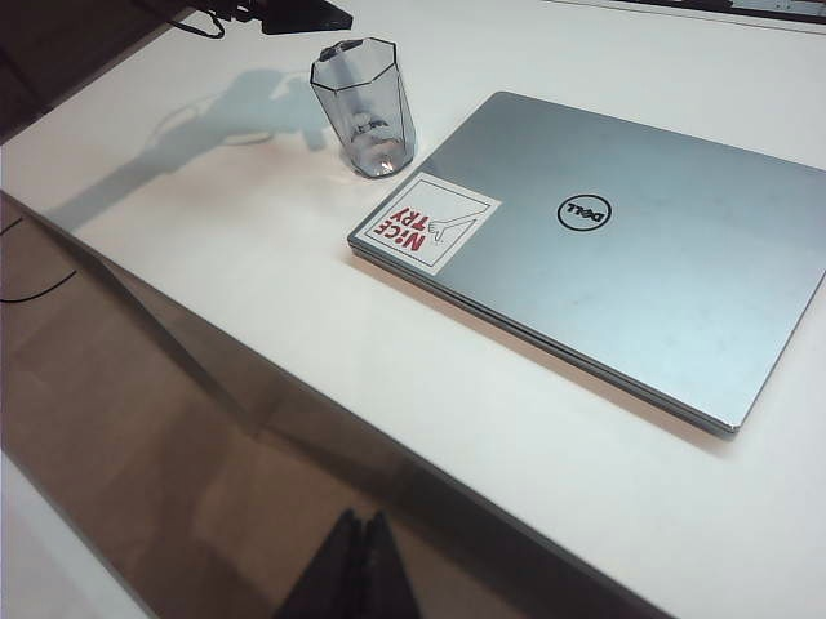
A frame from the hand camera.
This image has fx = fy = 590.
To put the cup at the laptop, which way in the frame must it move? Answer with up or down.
down
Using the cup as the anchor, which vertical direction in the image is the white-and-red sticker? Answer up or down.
down
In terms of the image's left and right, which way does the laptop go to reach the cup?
left
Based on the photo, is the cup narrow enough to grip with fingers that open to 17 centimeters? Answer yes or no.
yes
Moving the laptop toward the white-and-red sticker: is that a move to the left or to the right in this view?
left
